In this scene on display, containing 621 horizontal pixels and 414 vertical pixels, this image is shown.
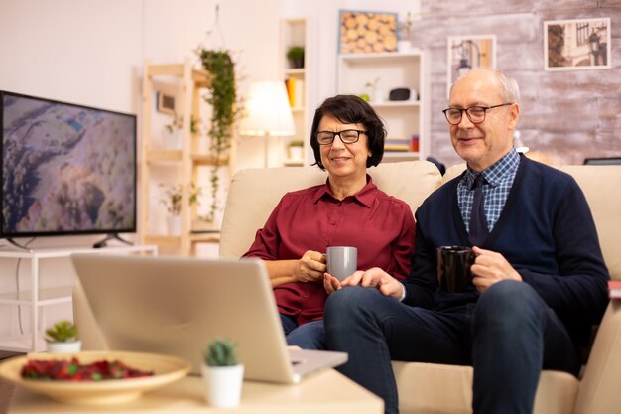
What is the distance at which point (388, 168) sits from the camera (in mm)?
2430

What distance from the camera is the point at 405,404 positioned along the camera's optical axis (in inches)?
71.4

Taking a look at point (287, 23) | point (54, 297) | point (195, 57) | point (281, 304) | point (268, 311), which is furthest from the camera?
point (287, 23)

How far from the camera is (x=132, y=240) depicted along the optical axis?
15.2 feet

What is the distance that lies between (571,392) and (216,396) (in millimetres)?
895

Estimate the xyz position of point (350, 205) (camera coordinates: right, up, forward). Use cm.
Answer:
(12, 1, 226)

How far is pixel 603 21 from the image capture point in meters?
6.07

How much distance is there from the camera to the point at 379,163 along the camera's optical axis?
7.93ft

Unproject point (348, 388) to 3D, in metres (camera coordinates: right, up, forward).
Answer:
(0.06, -0.28, 1.20)

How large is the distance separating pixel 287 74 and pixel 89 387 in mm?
5615

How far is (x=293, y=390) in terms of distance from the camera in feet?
3.92

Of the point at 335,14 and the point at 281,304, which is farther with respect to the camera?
the point at 335,14

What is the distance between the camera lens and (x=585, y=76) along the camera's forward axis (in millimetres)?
6078

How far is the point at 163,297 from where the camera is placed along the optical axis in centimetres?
127

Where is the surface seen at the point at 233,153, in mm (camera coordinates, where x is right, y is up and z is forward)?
(-489, 340, 4883)

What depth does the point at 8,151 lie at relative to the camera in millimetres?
3459

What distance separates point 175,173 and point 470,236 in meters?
3.39

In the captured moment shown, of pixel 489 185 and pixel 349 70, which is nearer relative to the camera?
pixel 489 185

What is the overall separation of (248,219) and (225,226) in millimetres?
79

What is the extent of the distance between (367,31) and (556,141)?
5.91ft

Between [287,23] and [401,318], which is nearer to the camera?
[401,318]

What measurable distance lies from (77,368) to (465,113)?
124 cm

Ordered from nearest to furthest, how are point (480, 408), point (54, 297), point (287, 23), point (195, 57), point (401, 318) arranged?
point (480, 408)
point (401, 318)
point (54, 297)
point (195, 57)
point (287, 23)
